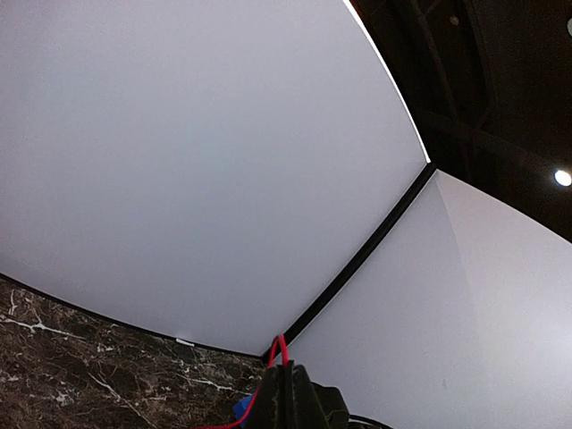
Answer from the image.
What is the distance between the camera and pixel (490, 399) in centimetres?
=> 57.8
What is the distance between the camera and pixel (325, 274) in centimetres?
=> 101.3
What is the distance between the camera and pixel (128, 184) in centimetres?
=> 55.4
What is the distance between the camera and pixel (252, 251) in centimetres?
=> 80.0
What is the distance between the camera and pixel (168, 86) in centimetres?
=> 50.7
